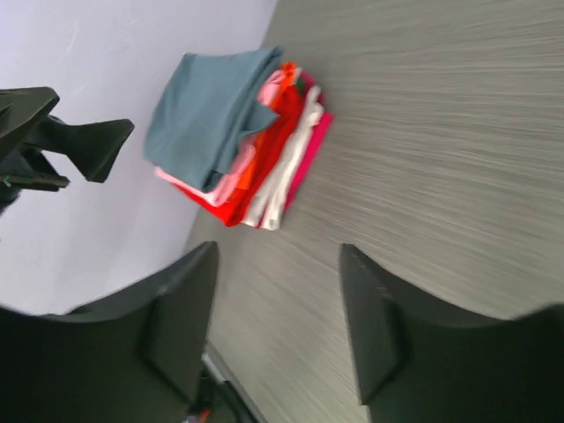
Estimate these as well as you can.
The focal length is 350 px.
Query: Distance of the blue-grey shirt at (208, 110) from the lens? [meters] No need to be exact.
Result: 0.49 meters.
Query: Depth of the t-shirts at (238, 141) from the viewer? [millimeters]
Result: 440 millimeters, roughly.
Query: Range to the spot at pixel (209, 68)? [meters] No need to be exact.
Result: It's about 0.54 meters away.
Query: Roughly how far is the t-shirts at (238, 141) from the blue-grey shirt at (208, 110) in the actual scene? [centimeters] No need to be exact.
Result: approx 9 centimeters
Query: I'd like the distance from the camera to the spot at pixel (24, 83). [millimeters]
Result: Looks like 551 millimeters.
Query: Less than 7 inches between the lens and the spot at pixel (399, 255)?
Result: no
